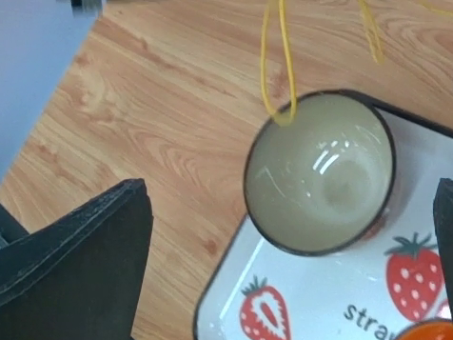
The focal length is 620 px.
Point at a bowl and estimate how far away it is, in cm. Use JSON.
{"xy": [324, 160], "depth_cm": 52.5}
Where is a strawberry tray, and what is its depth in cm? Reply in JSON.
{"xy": [298, 315], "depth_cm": 50.6}
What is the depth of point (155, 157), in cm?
65.4
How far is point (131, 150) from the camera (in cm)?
67.6
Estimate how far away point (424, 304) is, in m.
0.458
